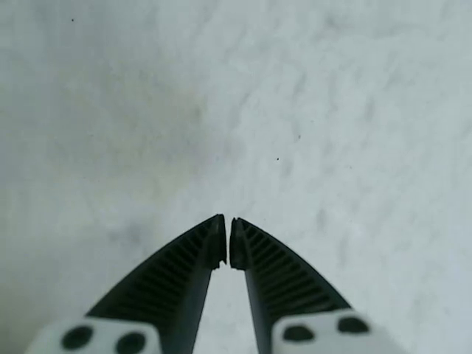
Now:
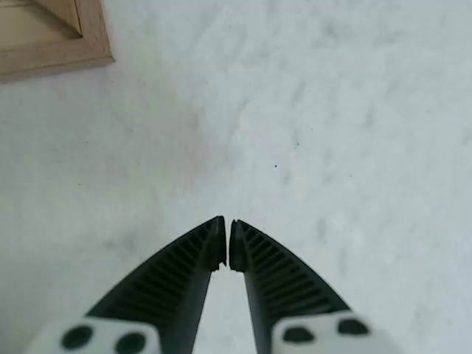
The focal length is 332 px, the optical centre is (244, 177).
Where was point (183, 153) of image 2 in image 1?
[185, 147]
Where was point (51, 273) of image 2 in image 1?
[55, 266]
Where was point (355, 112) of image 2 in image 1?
[355, 105]
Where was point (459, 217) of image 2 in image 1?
[457, 209]
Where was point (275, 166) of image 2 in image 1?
[277, 159]
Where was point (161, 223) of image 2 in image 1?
[163, 216]
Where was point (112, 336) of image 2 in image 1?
on the gripper
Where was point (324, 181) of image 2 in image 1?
[325, 174]
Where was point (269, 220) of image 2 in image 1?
[270, 212]
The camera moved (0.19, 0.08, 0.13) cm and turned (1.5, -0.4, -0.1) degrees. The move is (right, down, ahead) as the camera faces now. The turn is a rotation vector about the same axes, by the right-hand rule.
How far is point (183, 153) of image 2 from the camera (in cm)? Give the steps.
Match in image 1: (185, 147)
Lens distortion: small
With the camera's turn undone = (185, 147) rotated by (-1.5, 0.4, 0.1) degrees = (188, 156)
Parallax in x = 188 - 183 = 5 px, too small to triangulate
Depth by eye: about 15.9 cm
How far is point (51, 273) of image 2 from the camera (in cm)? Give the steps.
Match in image 1: (55, 266)
Lens distortion: small
With the camera's turn undone = (55, 266) rotated by (-1.5, 0.4, 0.1) degrees = (57, 275)
Parallax in x = 57 - 51 = 6 px, too small to triangulate
Depth by eye: about 15.6 cm
